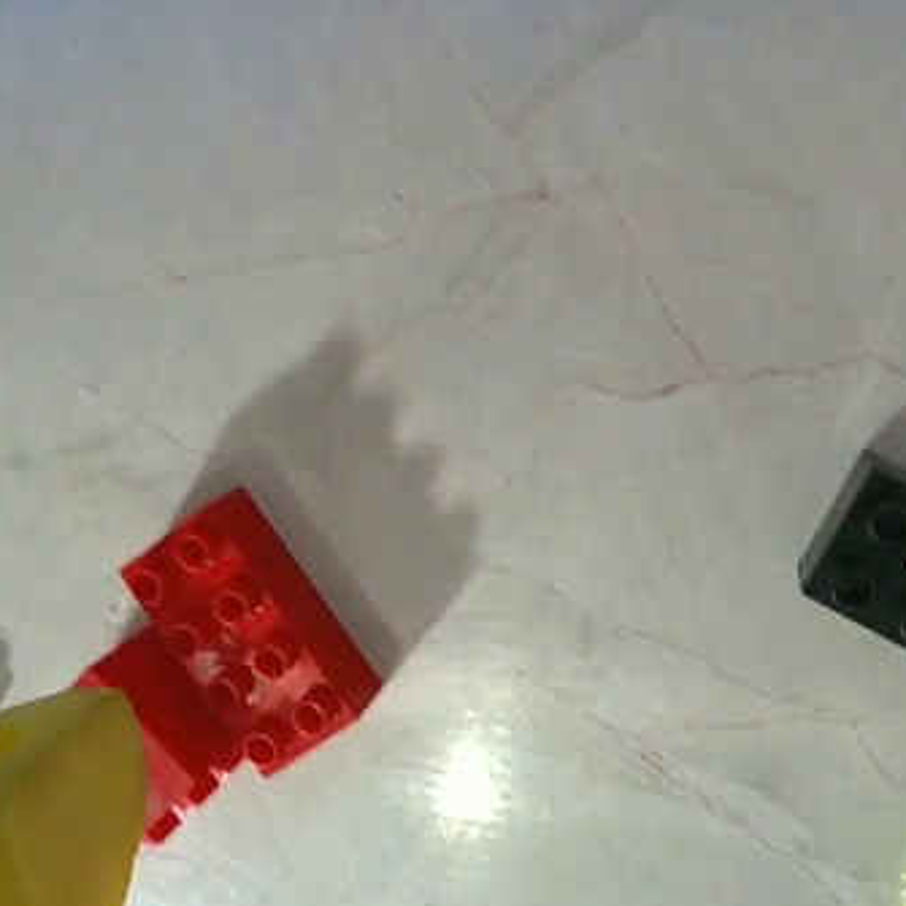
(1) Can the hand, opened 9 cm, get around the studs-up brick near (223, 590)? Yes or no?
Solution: Yes.
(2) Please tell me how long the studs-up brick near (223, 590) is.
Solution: Approximately 6.1 cm.
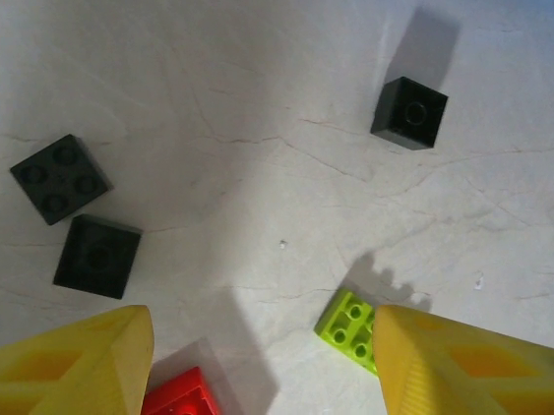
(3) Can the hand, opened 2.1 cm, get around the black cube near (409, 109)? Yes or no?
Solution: No.
